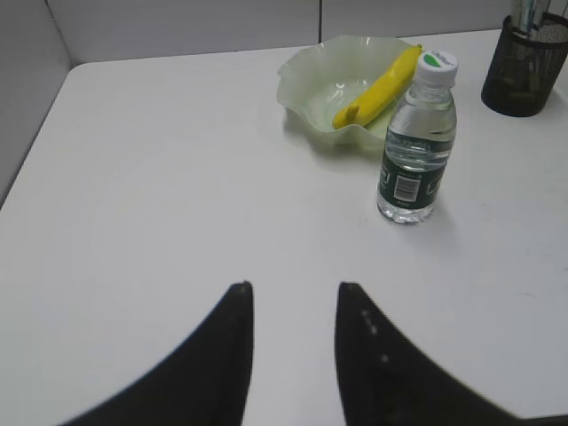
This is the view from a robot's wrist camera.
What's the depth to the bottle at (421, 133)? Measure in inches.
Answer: 14 in
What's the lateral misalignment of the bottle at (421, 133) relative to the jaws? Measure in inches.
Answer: 4 in to the right
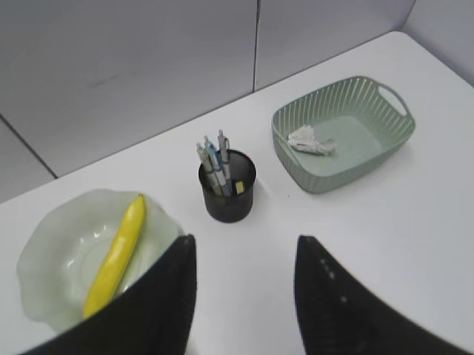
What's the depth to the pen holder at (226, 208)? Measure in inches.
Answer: 21 in
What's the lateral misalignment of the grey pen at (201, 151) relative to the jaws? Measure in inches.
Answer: 2 in to the left
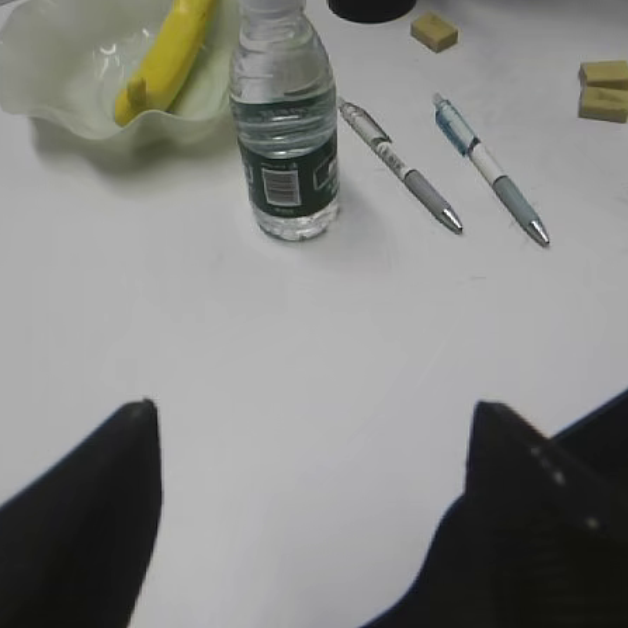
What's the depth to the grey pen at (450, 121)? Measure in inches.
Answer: 19 in
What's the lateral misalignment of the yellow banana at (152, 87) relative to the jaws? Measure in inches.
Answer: 4 in to the left
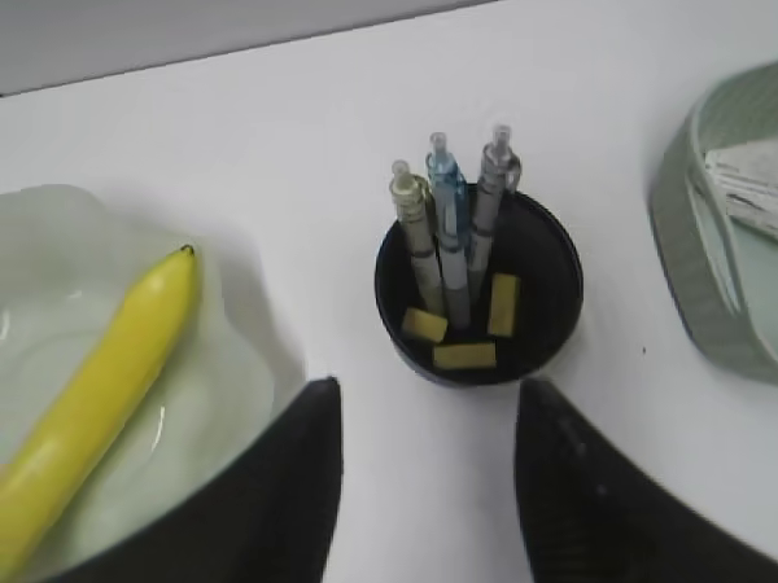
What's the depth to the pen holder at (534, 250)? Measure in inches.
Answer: 11 in
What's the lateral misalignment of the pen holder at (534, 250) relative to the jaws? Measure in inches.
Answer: 2 in to the right
